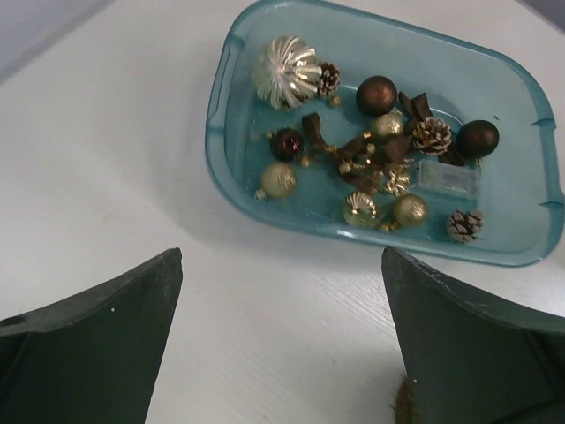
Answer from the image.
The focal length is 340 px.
> If someone crossed the pine cone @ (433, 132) over to the gripper's opposite side, would it move right or left as seen by the camera?
Left
> To spot the pine cone near the end of an edge-to-edge sweep of the photo, should the sweep begin at the right or left edge?
Left
